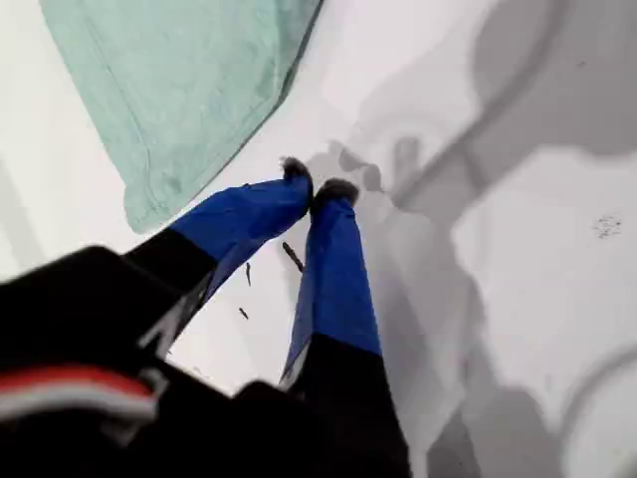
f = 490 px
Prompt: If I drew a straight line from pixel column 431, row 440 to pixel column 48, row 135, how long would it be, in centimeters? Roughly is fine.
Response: 28 cm

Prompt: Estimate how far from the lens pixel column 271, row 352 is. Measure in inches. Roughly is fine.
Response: 9 in

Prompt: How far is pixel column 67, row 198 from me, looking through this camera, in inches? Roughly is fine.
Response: 12 in

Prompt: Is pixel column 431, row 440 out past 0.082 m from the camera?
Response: yes

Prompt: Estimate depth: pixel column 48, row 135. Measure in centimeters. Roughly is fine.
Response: 30 cm

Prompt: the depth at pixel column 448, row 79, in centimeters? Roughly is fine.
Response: 17 cm

